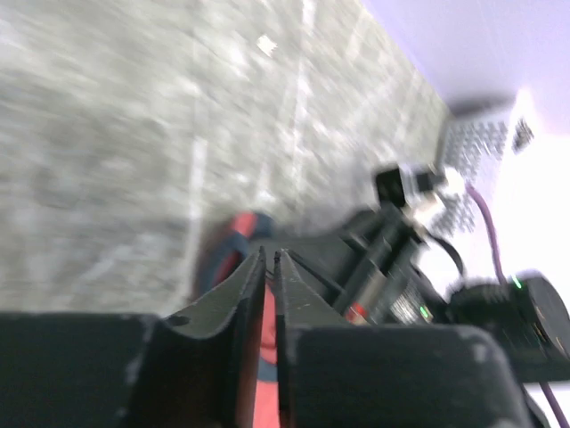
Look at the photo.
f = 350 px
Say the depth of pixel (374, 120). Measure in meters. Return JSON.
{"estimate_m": 0.382}

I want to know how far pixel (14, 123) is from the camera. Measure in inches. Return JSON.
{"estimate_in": 5.7}

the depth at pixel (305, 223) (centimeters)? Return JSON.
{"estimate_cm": 31.5}

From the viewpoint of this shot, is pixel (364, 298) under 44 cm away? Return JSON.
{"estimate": true}

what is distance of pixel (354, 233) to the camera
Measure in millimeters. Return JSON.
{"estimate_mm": 255}

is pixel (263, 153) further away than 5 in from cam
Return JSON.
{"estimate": true}

